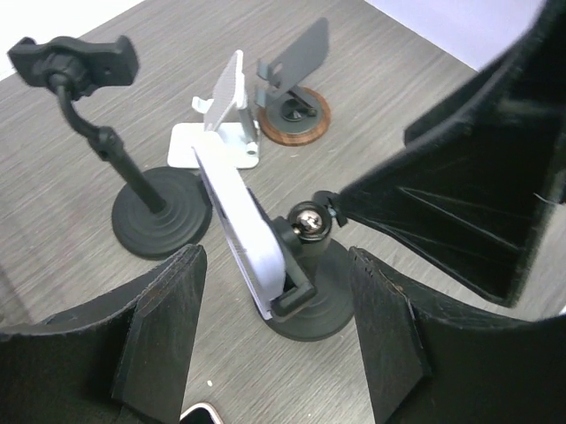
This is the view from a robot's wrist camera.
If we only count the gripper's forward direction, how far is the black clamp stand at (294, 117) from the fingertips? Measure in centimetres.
28.8

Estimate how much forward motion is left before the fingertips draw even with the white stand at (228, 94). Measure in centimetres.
21.8

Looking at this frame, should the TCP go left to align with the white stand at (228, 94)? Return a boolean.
True

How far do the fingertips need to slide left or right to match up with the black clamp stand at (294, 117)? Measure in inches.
right by 0.7

